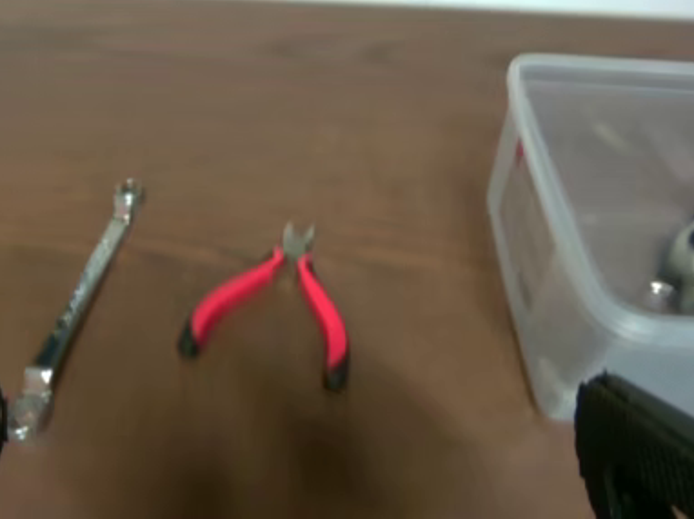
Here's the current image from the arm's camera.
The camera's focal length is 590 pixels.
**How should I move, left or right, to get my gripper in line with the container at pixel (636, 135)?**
right

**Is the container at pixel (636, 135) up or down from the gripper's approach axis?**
down

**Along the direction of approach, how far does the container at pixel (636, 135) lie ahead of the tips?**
26.4 cm

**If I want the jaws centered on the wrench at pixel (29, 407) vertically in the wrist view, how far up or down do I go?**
down by 14.3 cm

